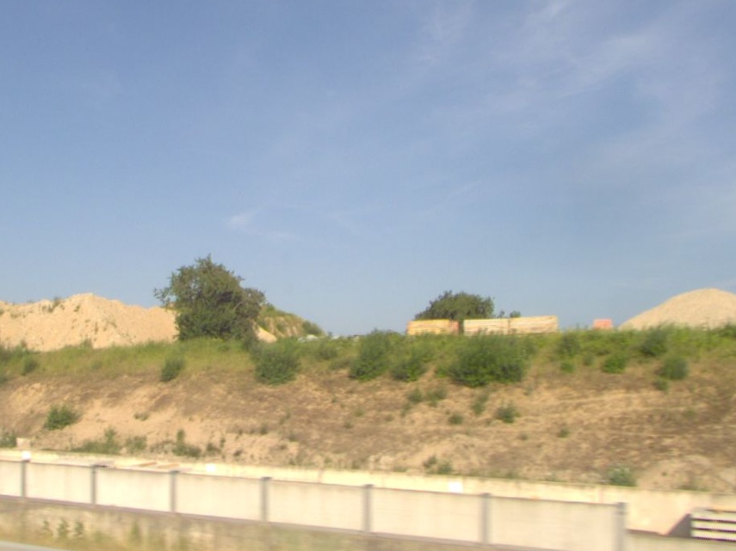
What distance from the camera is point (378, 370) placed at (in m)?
49.1

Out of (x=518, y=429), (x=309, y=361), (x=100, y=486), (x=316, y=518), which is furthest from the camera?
(x=309, y=361)

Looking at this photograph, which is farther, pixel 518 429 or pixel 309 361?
pixel 309 361

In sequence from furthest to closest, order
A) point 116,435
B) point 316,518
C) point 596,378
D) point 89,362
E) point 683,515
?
point 89,362, point 116,435, point 596,378, point 683,515, point 316,518

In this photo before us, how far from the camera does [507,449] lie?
1570 inches

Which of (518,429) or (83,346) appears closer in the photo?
(518,429)

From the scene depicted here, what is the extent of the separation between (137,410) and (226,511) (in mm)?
34362

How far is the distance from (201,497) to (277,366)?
3096 cm

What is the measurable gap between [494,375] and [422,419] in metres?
5.05

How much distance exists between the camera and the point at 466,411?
43826 mm

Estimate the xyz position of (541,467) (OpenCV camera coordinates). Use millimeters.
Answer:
(7430, 8045, 38026)

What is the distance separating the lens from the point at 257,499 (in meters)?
19.0

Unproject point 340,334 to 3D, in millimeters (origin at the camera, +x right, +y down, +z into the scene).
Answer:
(-1914, 3748, 56317)

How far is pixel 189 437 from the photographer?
46754 mm

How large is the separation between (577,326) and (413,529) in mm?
31860

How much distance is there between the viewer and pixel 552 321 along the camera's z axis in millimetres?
54453

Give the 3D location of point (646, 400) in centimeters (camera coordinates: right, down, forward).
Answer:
(1283, 572, 4222)

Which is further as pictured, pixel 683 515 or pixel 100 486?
pixel 683 515

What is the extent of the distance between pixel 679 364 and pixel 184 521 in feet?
101

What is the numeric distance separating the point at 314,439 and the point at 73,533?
76.0 ft

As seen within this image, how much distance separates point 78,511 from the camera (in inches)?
813

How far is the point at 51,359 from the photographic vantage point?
62996 millimetres

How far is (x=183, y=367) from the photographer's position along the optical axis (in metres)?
55.6
